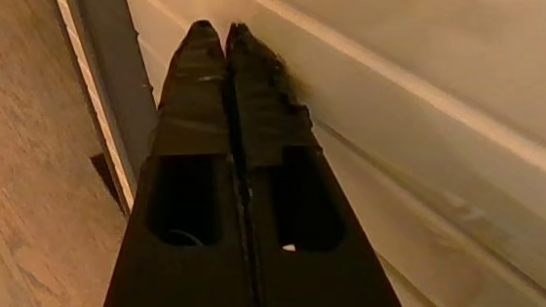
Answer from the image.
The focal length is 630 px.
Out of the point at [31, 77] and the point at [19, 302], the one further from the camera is the point at [19, 302].
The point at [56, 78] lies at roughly 48.0 centimetres from the camera.
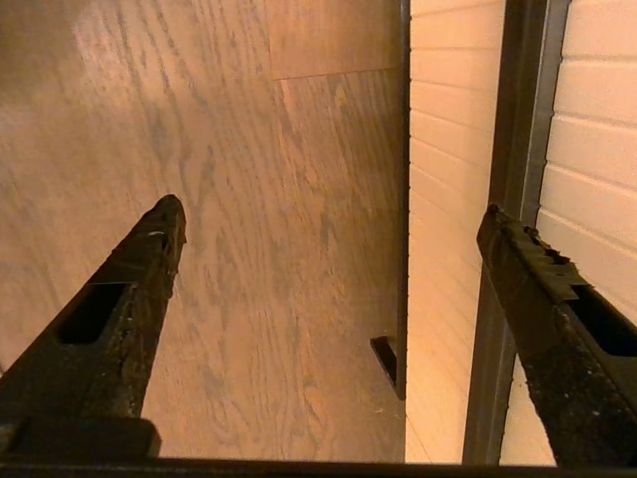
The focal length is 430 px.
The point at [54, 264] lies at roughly 43.0 centimetres from the camera.
